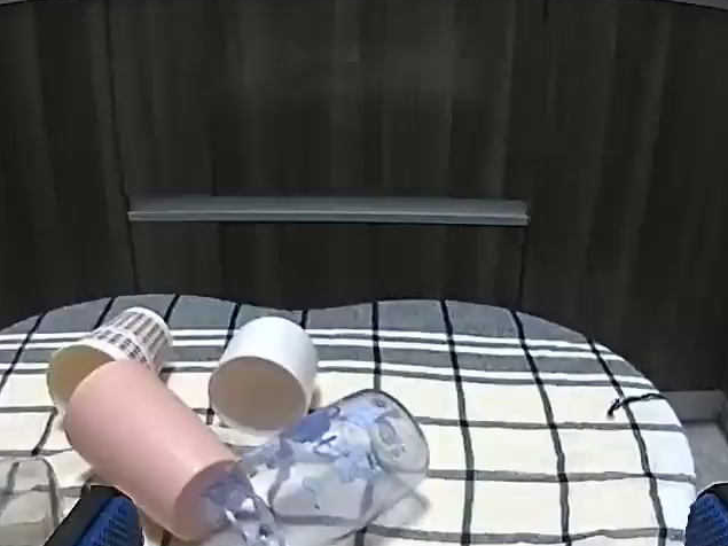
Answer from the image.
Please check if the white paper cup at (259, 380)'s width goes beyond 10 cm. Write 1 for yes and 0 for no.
0

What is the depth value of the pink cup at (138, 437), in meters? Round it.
Estimated at 0.38 m.

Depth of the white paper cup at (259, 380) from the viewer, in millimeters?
Roughly 446 mm.

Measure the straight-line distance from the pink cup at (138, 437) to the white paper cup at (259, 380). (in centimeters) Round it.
Around 9 cm, point to point.

